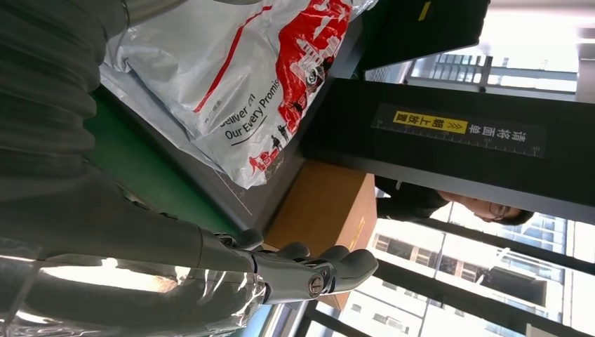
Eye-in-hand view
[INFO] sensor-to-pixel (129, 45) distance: 6.5 inches
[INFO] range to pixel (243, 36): 7.7 inches
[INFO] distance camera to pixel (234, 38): 7.5 inches
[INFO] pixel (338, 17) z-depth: 10.1 inches
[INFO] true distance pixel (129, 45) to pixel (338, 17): 6.5 inches
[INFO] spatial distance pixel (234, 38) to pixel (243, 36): 0.3 inches
